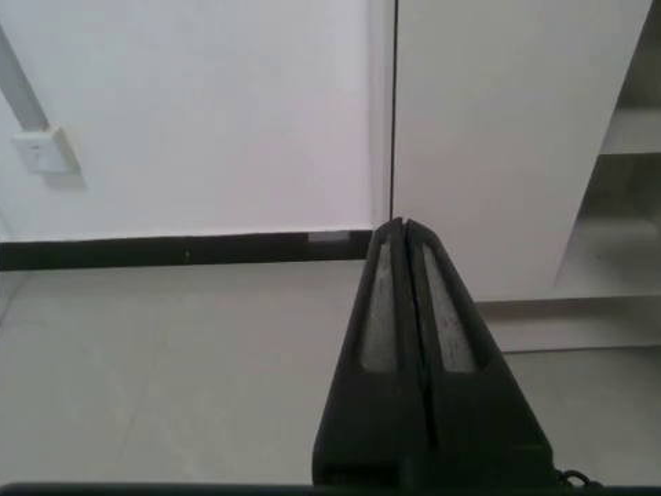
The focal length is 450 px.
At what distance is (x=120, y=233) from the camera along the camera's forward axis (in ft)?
2.625

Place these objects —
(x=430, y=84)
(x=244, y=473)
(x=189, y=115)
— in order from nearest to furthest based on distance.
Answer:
(x=430, y=84) → (x=244, y=473) → (x=189, y=115)

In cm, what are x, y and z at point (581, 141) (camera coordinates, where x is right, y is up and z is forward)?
(25.6, 10.9, 43.7)

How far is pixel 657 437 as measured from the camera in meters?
0.551

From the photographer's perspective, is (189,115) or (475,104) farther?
(189,115)

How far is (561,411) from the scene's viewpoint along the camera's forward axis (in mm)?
589

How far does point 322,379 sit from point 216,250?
1.019 ft

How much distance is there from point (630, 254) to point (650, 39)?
299 mm

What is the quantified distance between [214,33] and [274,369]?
18.64 inches

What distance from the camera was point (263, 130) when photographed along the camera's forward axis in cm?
68.9

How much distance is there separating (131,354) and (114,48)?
436 millimetres

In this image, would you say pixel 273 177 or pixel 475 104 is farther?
pixel 273 177

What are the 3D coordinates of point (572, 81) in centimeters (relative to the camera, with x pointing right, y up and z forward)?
(22.6, 15.6, 40.2)

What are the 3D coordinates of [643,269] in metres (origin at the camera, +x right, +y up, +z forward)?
(0.440, -0.030, 0.592)

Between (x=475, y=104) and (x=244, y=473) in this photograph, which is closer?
(x=475, y=104)

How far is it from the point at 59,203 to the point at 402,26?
2.123 feet

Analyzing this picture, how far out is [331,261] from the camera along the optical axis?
0.809 metres

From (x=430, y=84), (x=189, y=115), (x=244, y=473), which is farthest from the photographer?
(x=189, y=115)

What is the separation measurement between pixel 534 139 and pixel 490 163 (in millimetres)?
48

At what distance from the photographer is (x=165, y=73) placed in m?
0.646

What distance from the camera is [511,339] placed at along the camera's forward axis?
66.9cm

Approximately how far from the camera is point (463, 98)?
41.5 centimetres

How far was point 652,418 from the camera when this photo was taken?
573mm
